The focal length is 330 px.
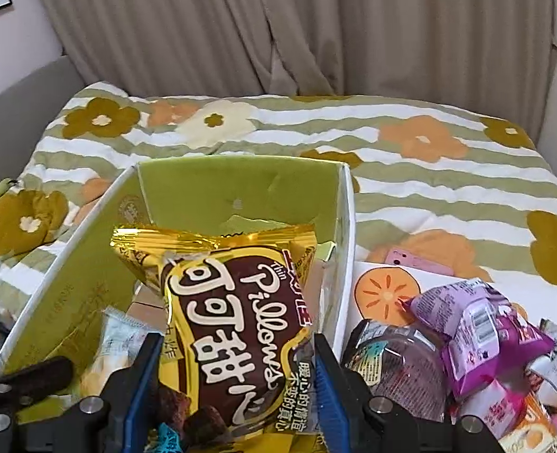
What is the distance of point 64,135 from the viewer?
3.037 ft

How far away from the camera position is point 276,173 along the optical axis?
337 mm

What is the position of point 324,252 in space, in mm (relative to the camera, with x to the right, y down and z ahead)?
(52, 29, 365)

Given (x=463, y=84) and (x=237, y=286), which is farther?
(x=463, y=84)

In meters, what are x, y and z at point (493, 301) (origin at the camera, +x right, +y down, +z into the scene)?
(0.192, 0.059, 0.234)

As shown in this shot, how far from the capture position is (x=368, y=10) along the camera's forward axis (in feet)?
3.151

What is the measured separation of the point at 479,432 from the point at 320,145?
0.886 m

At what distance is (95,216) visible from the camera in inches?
11.53

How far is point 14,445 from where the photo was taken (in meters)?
0.043

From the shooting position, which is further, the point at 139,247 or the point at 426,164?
the point at 426,164

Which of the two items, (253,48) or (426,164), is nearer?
(426,164)

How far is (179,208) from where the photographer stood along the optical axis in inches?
14.81

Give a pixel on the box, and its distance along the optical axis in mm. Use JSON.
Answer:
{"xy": [232, 184], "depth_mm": 355}

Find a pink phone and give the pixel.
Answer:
[417, 261]

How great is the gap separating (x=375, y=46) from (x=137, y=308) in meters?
1.186

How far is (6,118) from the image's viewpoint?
0.854 metres

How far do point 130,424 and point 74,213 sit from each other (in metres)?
0.888

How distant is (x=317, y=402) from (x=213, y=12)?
1364mm

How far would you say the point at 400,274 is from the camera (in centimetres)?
36.3
